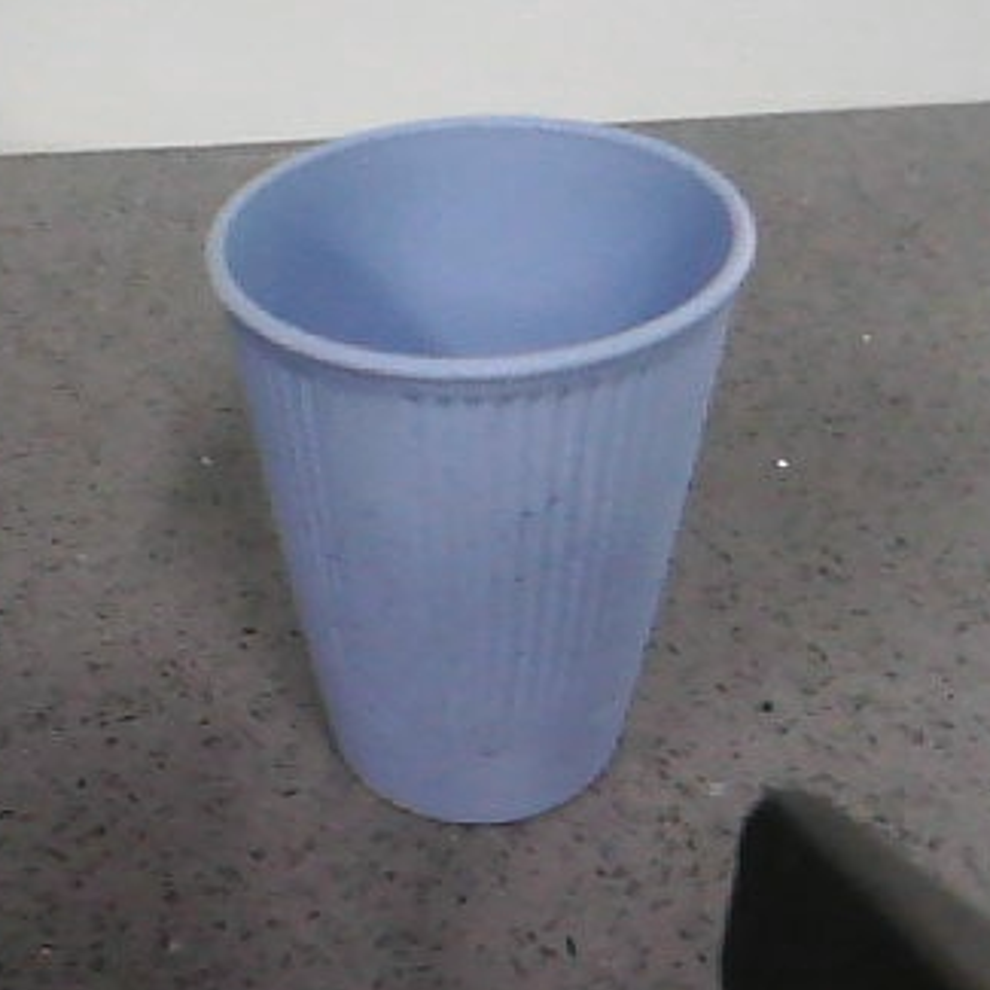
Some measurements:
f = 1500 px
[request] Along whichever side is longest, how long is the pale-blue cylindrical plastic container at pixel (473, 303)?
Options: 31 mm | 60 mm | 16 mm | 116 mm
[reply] 116 mm
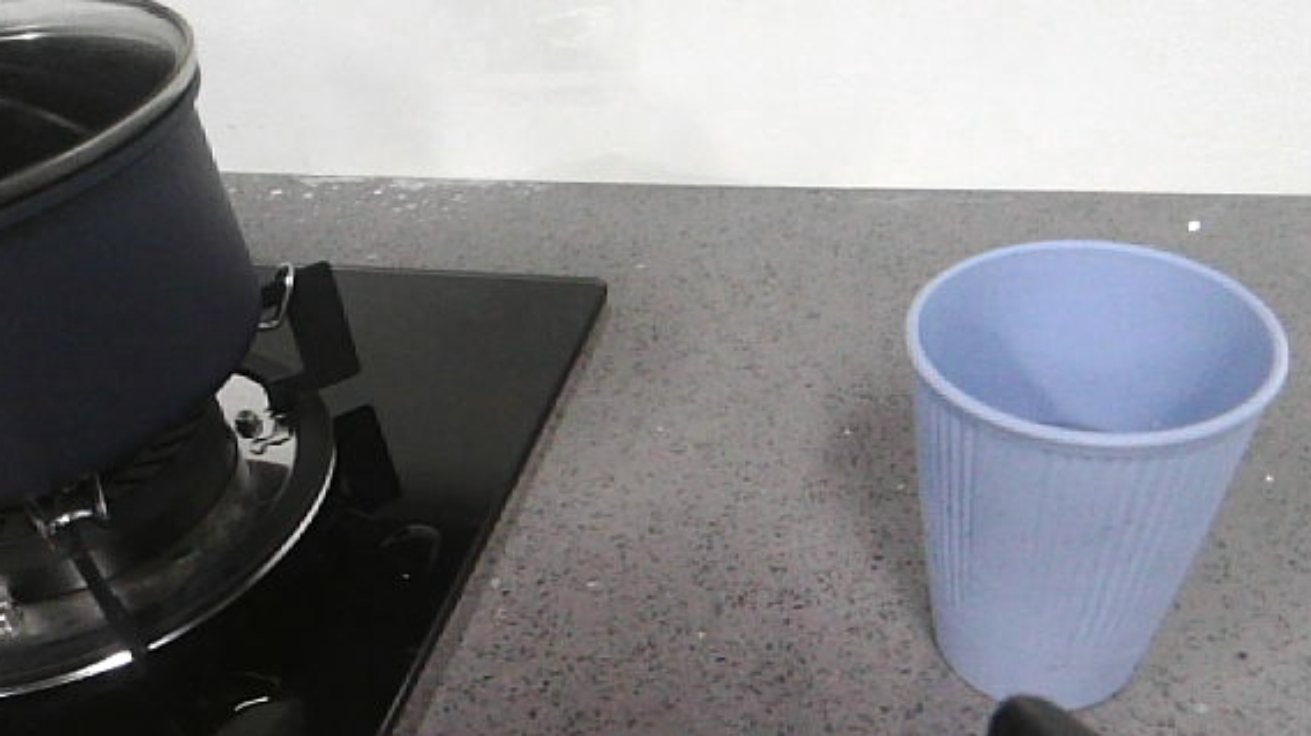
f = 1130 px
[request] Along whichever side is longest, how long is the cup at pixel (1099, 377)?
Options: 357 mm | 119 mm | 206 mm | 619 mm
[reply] 119 mm
